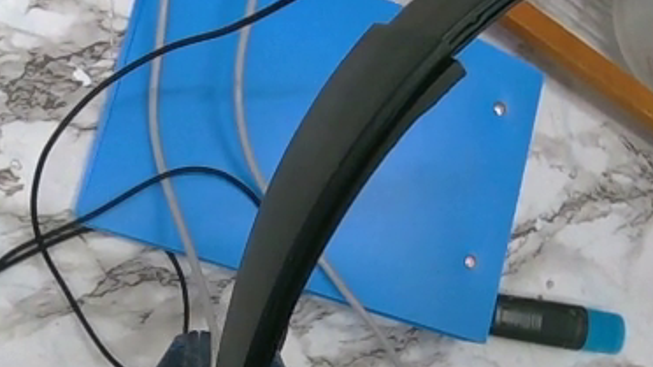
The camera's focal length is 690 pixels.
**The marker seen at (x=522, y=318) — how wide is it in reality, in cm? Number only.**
2.6

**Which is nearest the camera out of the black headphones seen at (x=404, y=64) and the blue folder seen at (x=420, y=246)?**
black headphones

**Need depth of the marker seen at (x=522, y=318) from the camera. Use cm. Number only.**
39.5

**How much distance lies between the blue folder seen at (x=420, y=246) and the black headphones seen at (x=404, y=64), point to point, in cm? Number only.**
29.1

